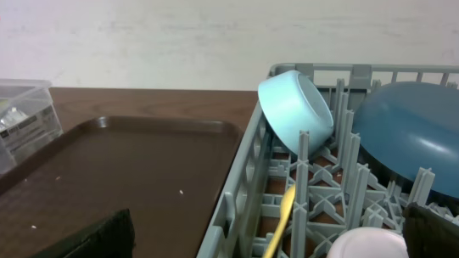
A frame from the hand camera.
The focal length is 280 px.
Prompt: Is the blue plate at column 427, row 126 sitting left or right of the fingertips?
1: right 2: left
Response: 1

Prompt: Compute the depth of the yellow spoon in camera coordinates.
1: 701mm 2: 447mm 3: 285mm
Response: 3

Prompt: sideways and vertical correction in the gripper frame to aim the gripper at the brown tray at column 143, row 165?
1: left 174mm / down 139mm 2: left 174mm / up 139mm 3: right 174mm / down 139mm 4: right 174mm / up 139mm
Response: 1

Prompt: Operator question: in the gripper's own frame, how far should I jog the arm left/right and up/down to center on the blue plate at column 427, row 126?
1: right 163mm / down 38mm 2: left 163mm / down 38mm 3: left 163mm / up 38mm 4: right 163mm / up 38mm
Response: 1

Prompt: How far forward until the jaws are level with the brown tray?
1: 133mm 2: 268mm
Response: 2

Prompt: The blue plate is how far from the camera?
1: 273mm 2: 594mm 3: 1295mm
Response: 1

